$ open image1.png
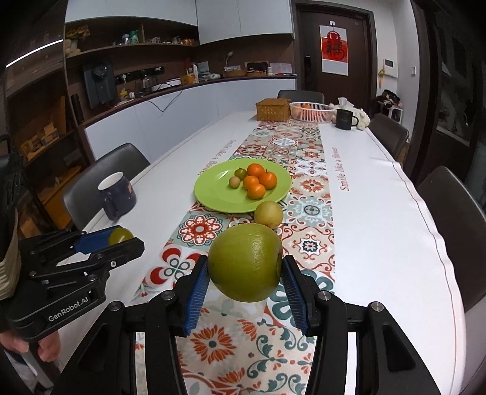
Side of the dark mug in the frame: left.
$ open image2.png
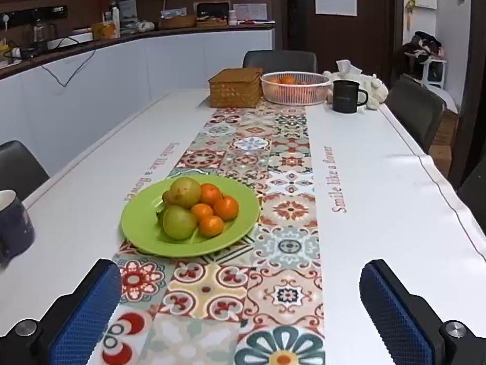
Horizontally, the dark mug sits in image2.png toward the left.
